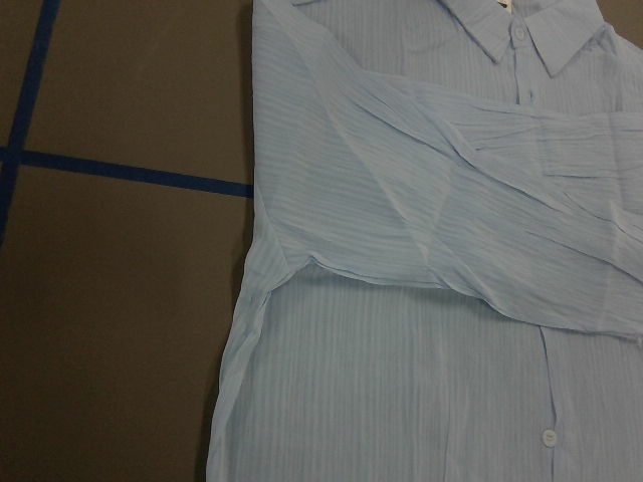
From the viewpoint of this photo, the point at column 160, row 98 is 33 centimeters away.
From the look of it, the point at column 427, row 256 is 36 centimeters from the camera.
Out of the point at column 243, row 349 and the point at column 442, row 318, the one further from the camera is the point at column 442, row 318.
The 3D distance between the point at column 360, row 153 and the point at column 264, row 26 comes to 12 centimeters.
From where the picture was taken, the point at column 360, row 153 is about 37 centimeters away.
The z-distance from the camera to the point at column 8, row 301 is 27 centimeters.
